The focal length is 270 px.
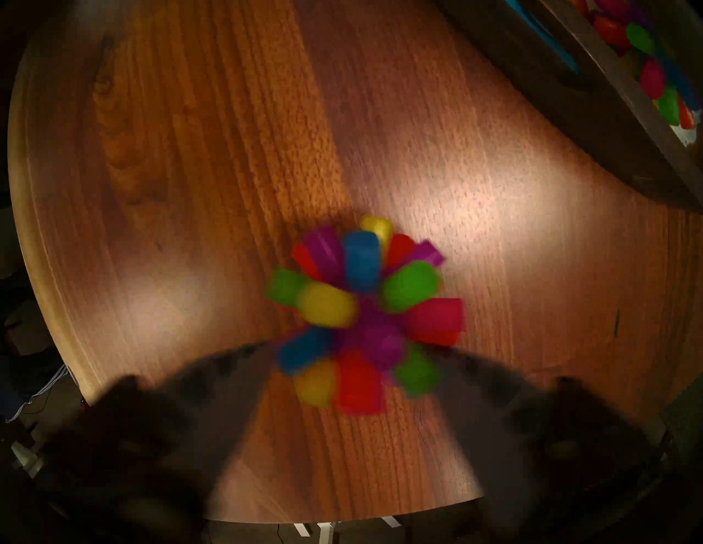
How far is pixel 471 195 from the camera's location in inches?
4.87

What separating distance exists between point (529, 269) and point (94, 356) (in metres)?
0.29

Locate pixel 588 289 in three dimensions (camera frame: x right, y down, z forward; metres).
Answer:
(0.138, 0.011, 0.132)

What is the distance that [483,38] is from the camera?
96mm

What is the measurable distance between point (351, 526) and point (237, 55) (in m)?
2.02

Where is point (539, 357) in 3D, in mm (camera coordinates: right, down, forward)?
(115, 52, 145)

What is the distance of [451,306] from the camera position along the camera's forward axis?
89 mm

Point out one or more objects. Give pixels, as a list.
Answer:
- spiky ball (365, 315)

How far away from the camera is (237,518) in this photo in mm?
207

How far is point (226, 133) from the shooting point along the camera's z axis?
122mm

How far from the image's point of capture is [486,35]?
92 mm

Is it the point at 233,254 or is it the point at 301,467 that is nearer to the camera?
the point at 233,254

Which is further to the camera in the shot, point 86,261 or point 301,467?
point 301,467

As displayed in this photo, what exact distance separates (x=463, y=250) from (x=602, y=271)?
0.288 ft

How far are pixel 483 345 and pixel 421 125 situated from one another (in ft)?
0.39

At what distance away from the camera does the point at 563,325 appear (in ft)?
0.46

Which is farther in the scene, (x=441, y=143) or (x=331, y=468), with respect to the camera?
(x=331, y=468)

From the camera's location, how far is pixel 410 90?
11.3 cm
